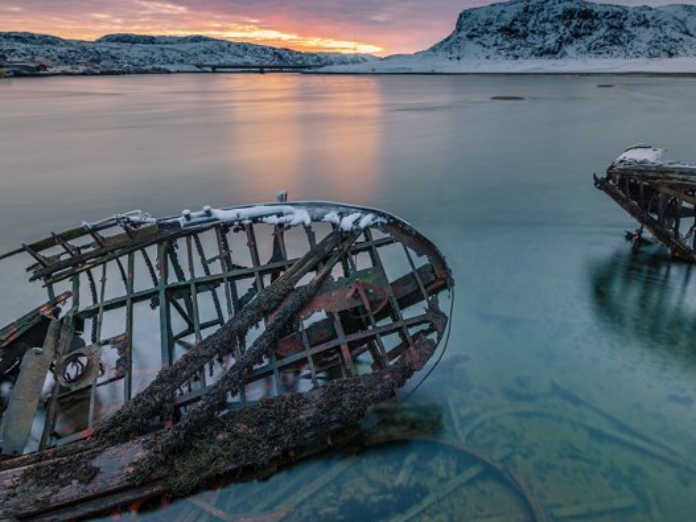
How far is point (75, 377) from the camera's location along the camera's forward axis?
10.3 meters

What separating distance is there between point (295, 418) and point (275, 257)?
396 centimetres

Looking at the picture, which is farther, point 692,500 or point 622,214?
point 622,214

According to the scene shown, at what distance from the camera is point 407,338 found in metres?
9.63

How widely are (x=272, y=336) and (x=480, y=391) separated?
15.5 feet

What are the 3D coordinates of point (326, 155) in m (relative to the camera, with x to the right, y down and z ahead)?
(-1.65, -8.81, 39.04)

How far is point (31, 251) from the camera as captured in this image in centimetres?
968

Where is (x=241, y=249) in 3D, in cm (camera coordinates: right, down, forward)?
(-405, -48, 1842)

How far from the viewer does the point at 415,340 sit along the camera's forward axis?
990cm

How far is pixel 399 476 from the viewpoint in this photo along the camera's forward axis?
8.30m

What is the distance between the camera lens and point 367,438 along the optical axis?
9.12 meters

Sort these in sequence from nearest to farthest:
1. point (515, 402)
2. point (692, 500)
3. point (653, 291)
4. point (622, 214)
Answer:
point (692, 500), point (515, 402), point (653, 291), point (622, 214)

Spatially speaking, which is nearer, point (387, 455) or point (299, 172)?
point (387, 455)

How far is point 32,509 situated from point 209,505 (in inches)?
93.3

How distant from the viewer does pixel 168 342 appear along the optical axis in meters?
9.29

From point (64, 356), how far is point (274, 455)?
499 cm

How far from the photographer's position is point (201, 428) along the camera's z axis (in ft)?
27.0

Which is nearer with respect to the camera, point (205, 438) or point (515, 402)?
point (205, 438)

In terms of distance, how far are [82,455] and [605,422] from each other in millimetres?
9433

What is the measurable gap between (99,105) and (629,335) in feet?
293

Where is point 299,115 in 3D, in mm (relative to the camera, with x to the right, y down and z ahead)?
(-7017, -21497, 69445)

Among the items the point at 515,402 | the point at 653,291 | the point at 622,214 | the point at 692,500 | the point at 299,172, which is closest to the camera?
the point at 692,500

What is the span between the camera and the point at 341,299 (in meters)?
9.90
